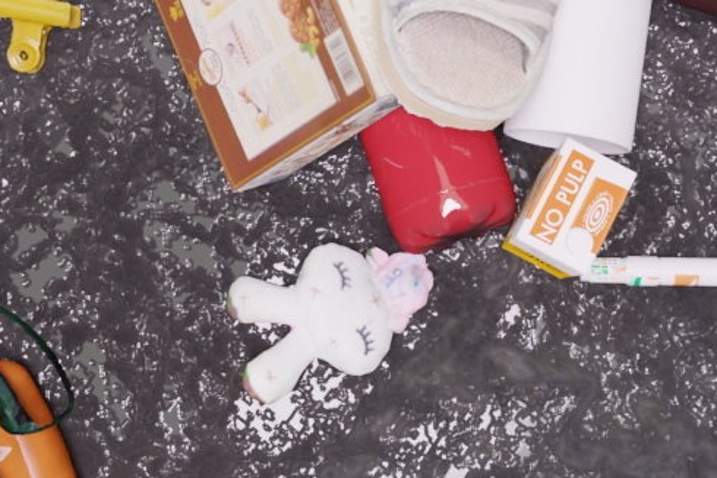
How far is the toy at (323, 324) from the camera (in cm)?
77.2
